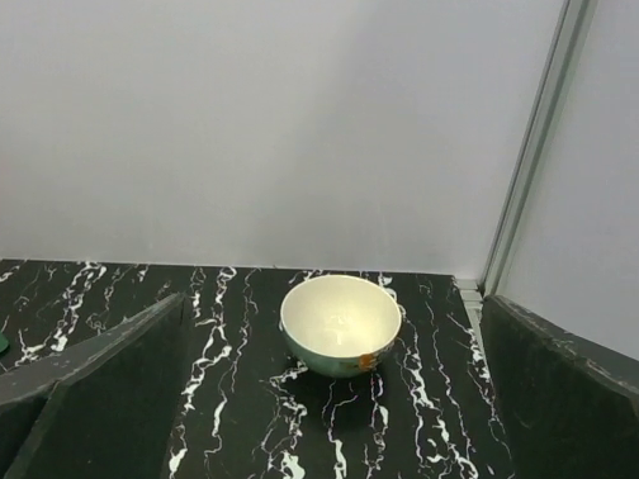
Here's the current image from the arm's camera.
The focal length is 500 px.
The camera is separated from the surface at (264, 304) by 75 cm.
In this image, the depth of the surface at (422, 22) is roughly 62 cm.
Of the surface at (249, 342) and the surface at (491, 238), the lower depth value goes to the surface at (249, 342).
